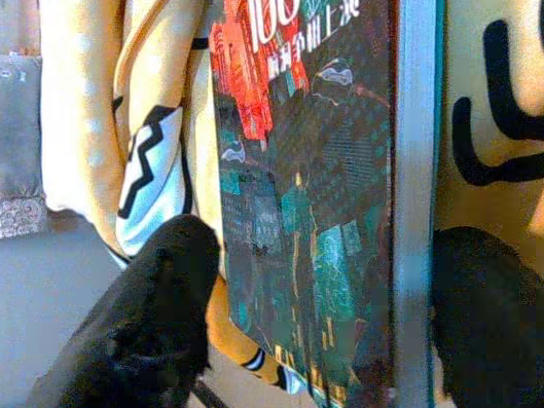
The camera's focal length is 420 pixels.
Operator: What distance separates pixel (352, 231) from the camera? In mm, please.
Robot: ~102 millimetres
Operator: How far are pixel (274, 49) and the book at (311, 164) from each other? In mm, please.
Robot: ~45 millimetres
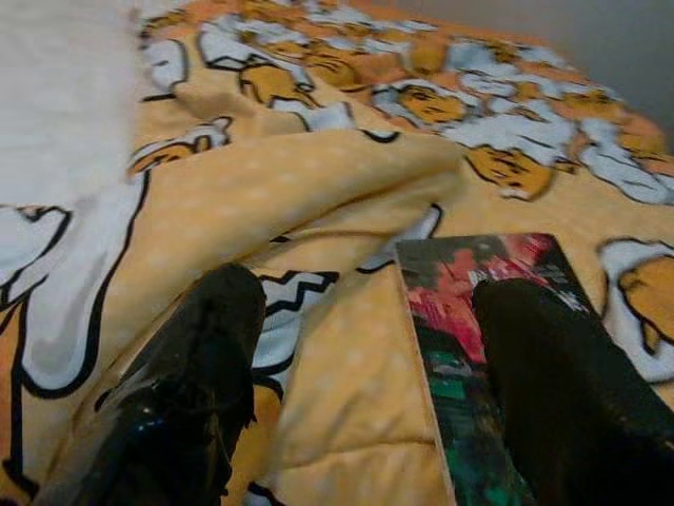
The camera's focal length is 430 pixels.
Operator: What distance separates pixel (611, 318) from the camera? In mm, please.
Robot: ~326 millimetres
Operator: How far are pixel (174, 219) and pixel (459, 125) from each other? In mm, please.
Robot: ~449 millimetres
